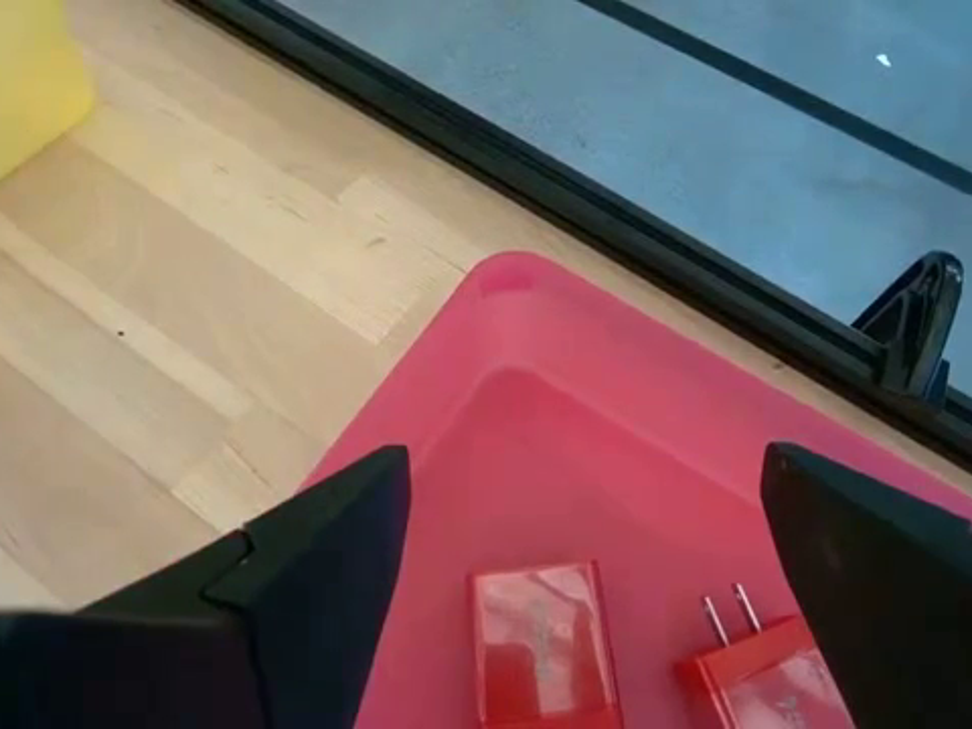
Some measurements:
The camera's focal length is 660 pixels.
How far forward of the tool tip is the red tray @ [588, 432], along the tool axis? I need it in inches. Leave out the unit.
6

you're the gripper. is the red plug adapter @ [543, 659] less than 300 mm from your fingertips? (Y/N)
Y

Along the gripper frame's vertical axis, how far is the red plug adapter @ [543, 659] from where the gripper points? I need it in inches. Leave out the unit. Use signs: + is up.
-4

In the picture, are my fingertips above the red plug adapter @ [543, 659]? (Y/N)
Y

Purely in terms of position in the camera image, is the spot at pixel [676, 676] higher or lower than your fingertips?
lower

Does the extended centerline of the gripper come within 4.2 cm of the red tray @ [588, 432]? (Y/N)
N

